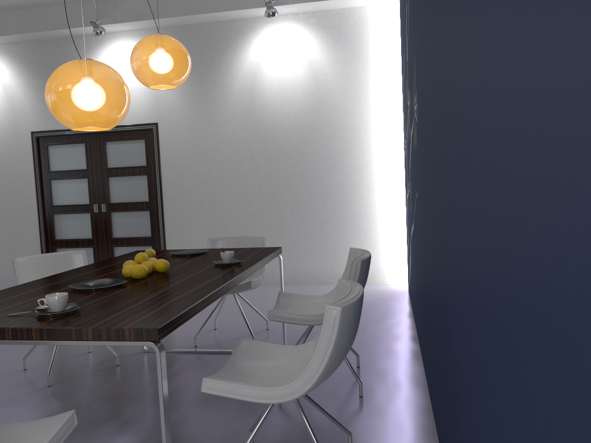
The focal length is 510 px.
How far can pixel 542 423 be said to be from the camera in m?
0.71

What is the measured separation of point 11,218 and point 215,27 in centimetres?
368

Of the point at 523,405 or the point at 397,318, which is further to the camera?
the point at 397,318

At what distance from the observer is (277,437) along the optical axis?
8.24 feet

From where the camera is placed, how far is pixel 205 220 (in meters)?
6.34

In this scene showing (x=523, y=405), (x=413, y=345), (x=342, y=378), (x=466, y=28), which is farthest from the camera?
(x=413, y=345)

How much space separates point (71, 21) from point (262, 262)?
4683mm

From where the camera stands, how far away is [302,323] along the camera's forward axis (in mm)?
2918

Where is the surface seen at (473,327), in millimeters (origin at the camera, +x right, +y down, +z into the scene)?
(445, 266, 1279)

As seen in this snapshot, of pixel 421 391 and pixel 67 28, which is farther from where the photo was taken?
pixel 67 28

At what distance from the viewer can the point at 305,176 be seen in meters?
6.08

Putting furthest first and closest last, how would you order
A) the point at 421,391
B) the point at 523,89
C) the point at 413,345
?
1. the point at 413,345
2. the point at 421,391
3. the point at 523,89

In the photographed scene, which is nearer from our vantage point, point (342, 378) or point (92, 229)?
point (342, 378)

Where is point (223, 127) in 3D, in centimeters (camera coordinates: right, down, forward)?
(-87, -114, 620)

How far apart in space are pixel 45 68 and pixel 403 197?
4.79 metres

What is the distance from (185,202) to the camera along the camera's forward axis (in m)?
6.37

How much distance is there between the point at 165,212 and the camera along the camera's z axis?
642 centimetres

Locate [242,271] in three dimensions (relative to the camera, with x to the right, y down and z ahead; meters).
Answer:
(-0.28, 0.27, 2.71)

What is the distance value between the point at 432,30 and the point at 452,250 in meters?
0.95

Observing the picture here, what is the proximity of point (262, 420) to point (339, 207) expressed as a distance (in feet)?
13.6

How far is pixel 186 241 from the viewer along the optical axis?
6.41 metres

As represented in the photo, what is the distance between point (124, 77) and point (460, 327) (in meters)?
5.90

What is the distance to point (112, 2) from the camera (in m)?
6.00
